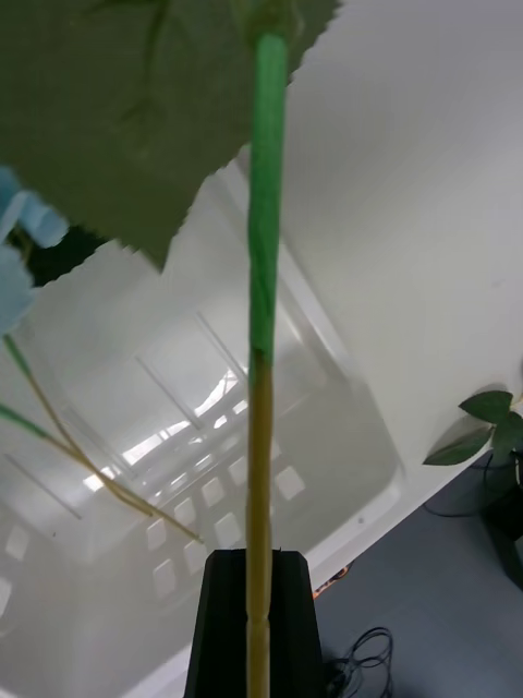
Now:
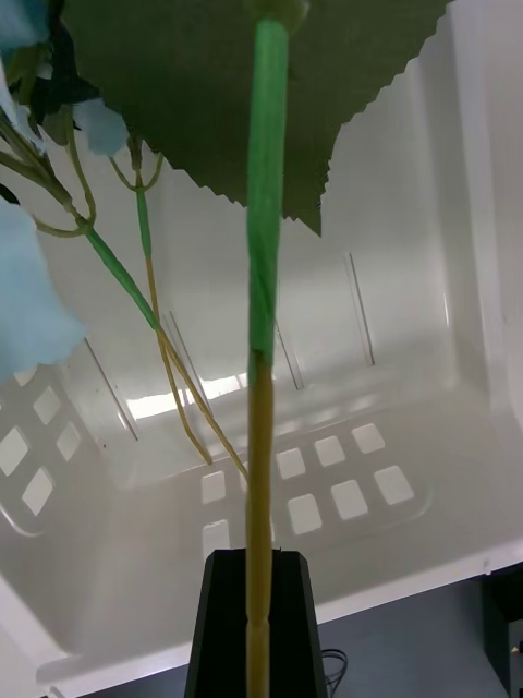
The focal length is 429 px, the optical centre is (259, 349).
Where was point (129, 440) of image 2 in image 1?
[74, 521]
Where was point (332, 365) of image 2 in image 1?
[220, 401]
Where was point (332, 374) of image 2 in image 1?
[223, 408]
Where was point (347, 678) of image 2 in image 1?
[396, 651]
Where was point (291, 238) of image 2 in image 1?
[145, 316]
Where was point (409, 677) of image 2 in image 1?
[450, 627]
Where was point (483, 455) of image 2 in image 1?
[347, 436]
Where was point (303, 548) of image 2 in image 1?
hidden
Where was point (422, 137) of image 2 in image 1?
[217, 209]
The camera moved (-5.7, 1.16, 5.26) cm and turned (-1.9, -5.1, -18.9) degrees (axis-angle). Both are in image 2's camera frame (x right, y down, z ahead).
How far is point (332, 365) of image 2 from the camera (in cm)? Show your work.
In image 1: (220, 401)
Lens distortion: small
Corrected for the turn = (220, 401) rotated by (1.9, 5.1, 18.9) degrees = (245, 378)
Parallax in x = 245 − 332 = -87 px
Pixels from centre = 245 − 259 = -14 px
Depth = (focal length × move right − pixels from centre × move ahead) ÷ parallax = (429 × (-5.7) − (-14) × 5.26) ÷ (-87) = (-2445.3 − (-73.64)) ÷ (-87) = -2371.66 ÷ (-87) = 27.3 cm
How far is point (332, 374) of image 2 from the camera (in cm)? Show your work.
In image 1: (223, 408)
Lens distortion: small
Corrected for the turn = (223, 408) rotated by (1.9, 5.1, 18.9) degrees = (246, 385)
Parallax in x = 246 − 332 = -86 px
Pixels from centre = 246 − 259 = -13 px
Depth = (focal length × move right − pixels from centre × move ahead) ÷ parallax = (429 × (-5.7) − (-13) × 5.26) ÷ (-86) = (-2445.3 − (-68.38)) ÷ (-86) = -2376.92 ÷ (-86) = 27.6 cm
